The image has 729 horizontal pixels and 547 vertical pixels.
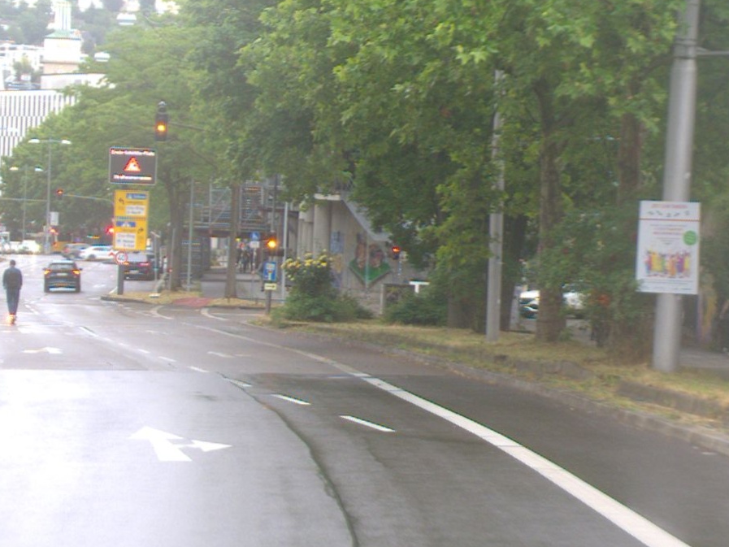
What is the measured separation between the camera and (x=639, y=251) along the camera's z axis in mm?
37824

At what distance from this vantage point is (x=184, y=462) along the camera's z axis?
857 inches

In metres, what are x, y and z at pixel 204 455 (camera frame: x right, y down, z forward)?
(-1.31, 1.48, 22.76)

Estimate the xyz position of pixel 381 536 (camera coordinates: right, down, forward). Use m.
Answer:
(0.10, 1.50, 15.92)

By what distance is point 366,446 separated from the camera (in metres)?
24.2

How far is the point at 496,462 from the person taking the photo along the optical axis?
73.9 ft

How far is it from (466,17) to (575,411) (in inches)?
196

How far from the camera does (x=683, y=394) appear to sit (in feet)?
103

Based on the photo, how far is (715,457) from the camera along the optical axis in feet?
78.5

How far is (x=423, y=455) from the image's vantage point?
23.3 meters

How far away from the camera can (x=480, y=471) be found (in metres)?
21.4

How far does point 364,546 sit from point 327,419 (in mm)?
12653

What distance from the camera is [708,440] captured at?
26897mm

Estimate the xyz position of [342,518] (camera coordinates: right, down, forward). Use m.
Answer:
(-0.13, 1.48, 17.03)
